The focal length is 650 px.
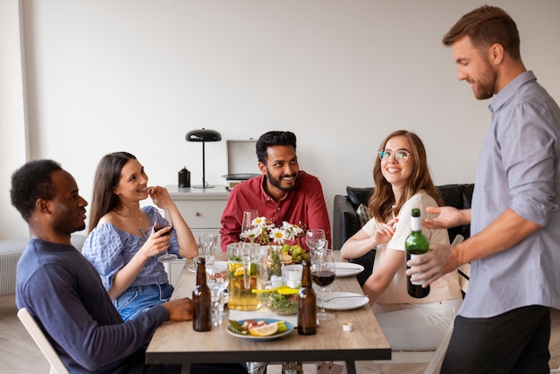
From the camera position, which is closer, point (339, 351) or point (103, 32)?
point (339, 351)

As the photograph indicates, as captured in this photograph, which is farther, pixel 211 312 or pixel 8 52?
pixel 8 52

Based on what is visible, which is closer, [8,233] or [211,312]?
[211,312]

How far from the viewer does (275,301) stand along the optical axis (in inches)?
84.4

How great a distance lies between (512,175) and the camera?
6.15 feet

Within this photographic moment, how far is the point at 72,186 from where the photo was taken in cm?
207

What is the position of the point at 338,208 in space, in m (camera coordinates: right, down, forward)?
(0.41, 0.15, 4.62)

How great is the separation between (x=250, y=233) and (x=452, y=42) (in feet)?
3.65

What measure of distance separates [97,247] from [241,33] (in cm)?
269

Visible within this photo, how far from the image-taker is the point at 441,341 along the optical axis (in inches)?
101

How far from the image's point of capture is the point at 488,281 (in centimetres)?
197

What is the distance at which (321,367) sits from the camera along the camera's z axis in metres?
2.99

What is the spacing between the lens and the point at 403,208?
2727 millimetres

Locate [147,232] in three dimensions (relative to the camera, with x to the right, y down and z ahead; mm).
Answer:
(-599, 204, 2949)

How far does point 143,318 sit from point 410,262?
83cm

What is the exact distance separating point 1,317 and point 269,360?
3371 millimetres

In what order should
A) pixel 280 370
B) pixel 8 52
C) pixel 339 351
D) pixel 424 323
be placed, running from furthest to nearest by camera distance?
pixel 8 52 → pixel 280 370 → pixel 424 323 → pixel 339 351

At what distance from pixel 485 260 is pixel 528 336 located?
0.28m

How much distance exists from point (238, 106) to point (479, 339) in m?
3.34

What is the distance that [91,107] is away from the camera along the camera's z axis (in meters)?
4.98

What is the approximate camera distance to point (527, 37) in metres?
5.10

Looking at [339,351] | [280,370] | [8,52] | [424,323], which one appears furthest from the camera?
[8,52]

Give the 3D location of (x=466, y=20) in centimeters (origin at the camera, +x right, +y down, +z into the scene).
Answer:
(56, -50, 196)
